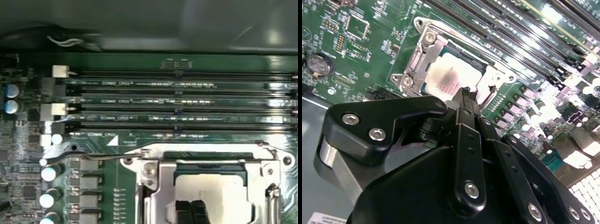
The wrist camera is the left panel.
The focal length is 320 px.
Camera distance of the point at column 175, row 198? 18.2 centimetres
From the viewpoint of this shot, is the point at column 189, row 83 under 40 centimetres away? yes
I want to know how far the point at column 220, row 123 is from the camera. 18.6 centimetres
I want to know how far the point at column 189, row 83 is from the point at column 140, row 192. 6.9 centimetres
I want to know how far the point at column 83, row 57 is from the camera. 19.0 centimetres
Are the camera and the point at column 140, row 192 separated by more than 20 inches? no
